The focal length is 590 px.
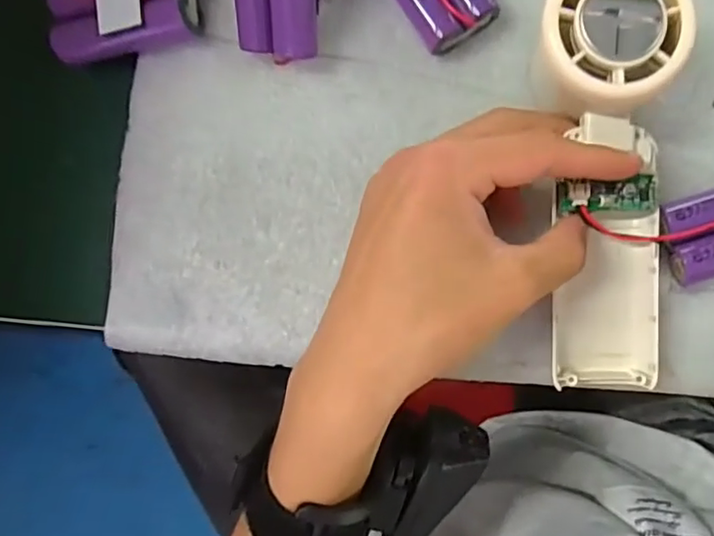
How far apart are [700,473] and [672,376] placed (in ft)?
0.664

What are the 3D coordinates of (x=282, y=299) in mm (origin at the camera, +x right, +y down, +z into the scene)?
(-31, 14, 271)

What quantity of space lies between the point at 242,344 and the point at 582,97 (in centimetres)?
17.8

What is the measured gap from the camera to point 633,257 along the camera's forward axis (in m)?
0.232

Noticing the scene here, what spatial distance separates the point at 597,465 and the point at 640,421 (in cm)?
5.6

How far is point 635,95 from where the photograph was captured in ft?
0.659

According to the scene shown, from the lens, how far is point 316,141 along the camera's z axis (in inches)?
10.59

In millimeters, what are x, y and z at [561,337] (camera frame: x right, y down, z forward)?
(88, 30, 242)

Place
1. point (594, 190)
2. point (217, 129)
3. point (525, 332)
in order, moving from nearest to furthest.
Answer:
point (594, 190)
point (525, 332)
point (217, 129)

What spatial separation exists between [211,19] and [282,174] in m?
0.077

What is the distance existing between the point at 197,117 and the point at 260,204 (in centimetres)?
4.8

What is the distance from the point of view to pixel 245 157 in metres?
0.275

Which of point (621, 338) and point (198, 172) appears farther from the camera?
point (198, 172)

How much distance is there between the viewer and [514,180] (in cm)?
19.8

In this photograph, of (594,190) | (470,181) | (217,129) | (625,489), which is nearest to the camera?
(470,181)

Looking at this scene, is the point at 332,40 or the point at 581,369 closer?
the point at 581,369

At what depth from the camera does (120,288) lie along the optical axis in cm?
29.1

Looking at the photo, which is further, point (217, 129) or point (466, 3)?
point (217, 129)

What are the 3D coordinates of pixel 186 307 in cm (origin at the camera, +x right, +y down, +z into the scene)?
(-7.3, 1.7, 27.9)

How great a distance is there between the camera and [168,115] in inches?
11.16

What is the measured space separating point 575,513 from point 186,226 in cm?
27.3

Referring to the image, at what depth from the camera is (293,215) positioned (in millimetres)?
272

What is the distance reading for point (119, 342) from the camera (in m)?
0.290
